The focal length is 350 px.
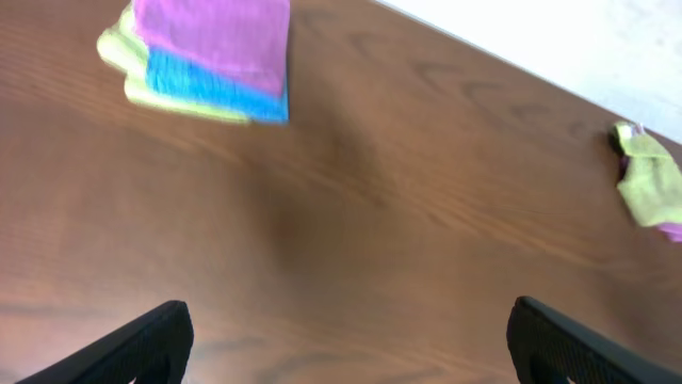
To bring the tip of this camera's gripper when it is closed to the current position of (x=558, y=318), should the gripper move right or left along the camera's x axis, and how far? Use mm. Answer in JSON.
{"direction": "right", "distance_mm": 50}

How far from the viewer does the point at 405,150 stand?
492 millimetres

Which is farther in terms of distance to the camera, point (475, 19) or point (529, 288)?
point (475, 19)

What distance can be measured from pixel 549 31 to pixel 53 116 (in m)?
0.72

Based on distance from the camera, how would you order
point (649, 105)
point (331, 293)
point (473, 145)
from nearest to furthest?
1. point (331, 293)
2. point (473, 145)
3. point (649, 105)

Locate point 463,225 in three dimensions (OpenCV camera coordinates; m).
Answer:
(0.168, 0.046, 0.488)

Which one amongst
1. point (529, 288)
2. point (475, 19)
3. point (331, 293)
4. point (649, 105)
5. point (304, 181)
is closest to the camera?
point (331, 293)

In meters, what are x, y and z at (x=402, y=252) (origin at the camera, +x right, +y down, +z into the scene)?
(0.075, 0.076, 0.443)

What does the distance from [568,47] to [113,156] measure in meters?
0.72

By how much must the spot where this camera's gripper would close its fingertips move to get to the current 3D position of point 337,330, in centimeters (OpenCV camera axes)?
(-0.6, 11.9, 29.0)

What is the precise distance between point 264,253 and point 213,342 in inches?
3.98

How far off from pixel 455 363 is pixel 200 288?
31.2cm

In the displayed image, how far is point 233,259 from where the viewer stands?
37.0cm

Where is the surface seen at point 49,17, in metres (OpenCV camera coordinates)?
(-0.324, -0.192, 0.377)

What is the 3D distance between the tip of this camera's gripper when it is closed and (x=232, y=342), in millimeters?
298

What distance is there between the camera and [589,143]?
649mm

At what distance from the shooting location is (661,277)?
60.2 cm

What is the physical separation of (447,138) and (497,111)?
130mm

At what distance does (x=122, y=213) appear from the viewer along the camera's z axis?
346 mm

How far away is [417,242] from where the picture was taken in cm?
45.4

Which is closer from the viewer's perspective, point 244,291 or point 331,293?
point 244,291

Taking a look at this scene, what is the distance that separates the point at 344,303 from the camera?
0.40m

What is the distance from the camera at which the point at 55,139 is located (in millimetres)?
345

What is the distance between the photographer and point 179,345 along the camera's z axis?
0.09 metres

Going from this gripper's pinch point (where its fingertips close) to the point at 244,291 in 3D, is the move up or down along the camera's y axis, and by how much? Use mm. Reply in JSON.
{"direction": "down", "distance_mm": 71}

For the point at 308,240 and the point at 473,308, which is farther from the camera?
the point at 473,308

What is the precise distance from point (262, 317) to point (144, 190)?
18.1 centimetres
